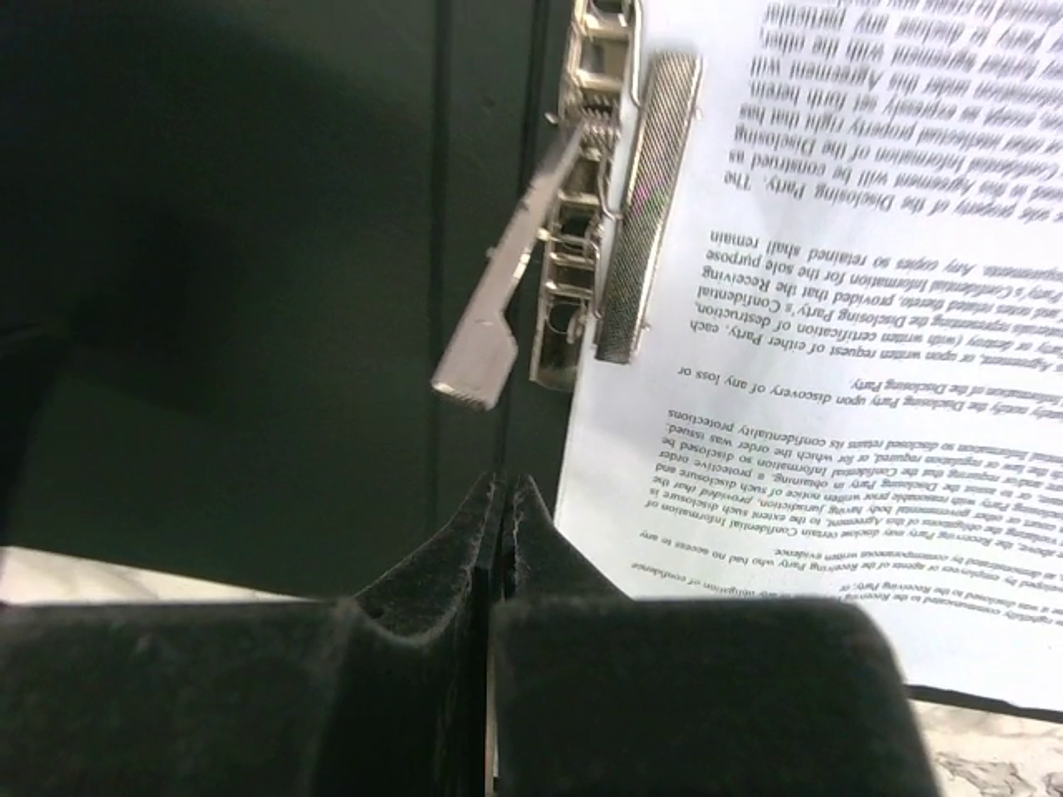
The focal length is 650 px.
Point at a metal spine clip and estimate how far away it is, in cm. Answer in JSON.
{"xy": [673, 78], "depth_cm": 12.7}
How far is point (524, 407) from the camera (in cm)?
17.6
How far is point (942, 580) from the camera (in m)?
0.20
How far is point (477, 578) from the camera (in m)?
0.09
